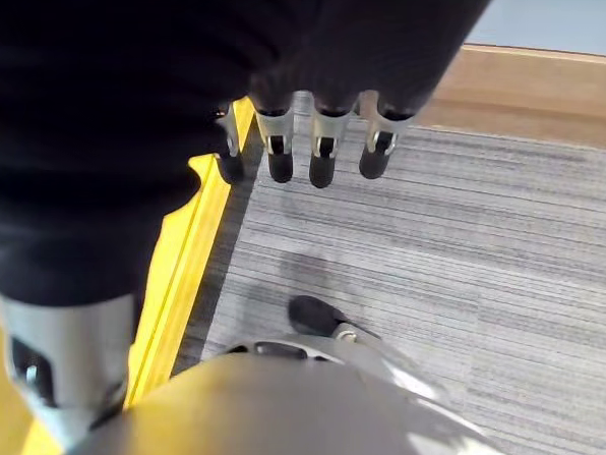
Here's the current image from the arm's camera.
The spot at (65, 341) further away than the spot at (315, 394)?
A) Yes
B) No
B
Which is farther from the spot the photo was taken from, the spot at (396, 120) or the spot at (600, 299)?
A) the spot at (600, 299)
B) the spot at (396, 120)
A
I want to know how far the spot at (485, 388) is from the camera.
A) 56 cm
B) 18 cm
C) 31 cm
A
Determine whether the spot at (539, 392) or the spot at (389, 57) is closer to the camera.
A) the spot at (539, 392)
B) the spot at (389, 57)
B
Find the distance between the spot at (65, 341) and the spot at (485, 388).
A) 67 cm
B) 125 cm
A
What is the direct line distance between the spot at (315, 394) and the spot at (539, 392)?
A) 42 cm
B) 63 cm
B
